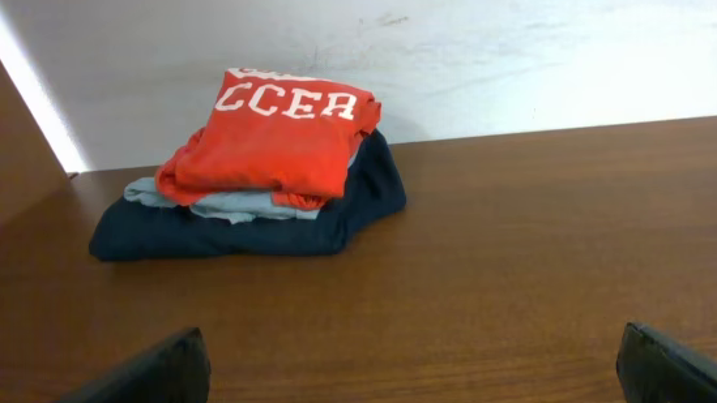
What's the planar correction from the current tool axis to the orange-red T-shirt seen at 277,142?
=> 131 millimeters left, 56 millimeters down
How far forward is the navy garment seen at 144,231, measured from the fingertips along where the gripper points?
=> approximately 282 millimeters
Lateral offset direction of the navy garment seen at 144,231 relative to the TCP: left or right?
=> left
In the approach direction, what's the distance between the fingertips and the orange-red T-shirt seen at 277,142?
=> approximately 308 millimeters
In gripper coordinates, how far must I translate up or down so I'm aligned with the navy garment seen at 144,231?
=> 138 millimeters down
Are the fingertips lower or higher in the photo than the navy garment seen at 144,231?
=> lower
